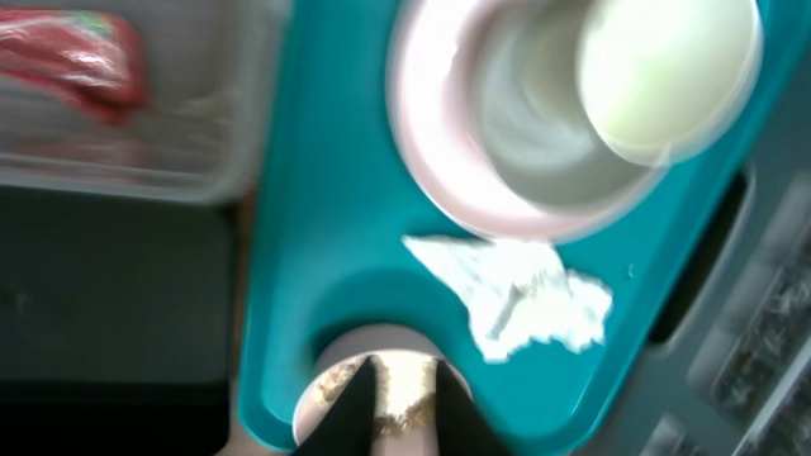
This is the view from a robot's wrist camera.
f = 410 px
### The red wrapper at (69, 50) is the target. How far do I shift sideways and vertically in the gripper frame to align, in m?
The sideways and vertical offset from the gripper's axis to the red wrapper at (69, 50) is 0.169 metres to the left and 0.063 metres up.

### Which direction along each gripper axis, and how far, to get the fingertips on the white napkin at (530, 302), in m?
You'd move 0.089 metres to the right, 0.104 metres down and 0.170 metres forward.

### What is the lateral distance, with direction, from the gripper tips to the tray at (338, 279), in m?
0.045 metres to the left, more or less.

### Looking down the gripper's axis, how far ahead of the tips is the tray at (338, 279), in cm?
16.5 centimetres forward.

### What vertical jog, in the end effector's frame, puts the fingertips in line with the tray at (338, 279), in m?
For the arm to point straight at the tray at (338, 279), its up/down shift in the gripper frame is 0.082 metres down.

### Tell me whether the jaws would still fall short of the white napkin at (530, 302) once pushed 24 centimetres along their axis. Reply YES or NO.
NO

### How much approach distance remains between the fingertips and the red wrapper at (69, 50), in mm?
152 millimetres more.

